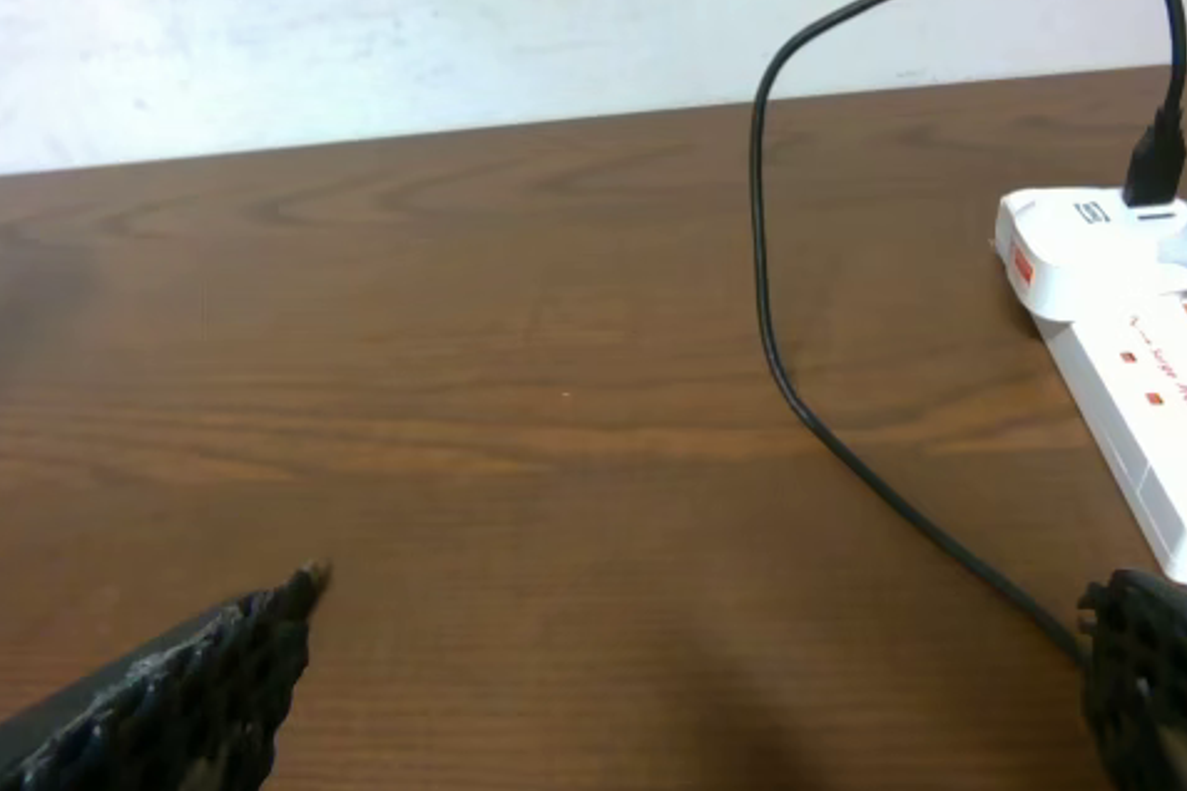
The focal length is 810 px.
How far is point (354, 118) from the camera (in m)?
0.59
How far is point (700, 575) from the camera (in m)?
0.26
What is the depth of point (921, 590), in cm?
24.9
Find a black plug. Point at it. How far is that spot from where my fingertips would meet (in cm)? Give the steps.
Where the fingertips would meet: at (667, 660), depth ~ 9.5 cm
Black plug: at (1160, 148), depth ~ 28.6 cm
Ahead = object depth - fingertip depth = 28.6 - 9.5 = 19.1 cm
Right of the fingertips ~ 17.6 cm
Down from the fingertips ~ -11.2 cm
Total distance = sqrt(ahead**2 + right**2 + down**2) = sqrt(19.1**2 + 17.6**2 + (-11.2)**2) = 28.3 cm
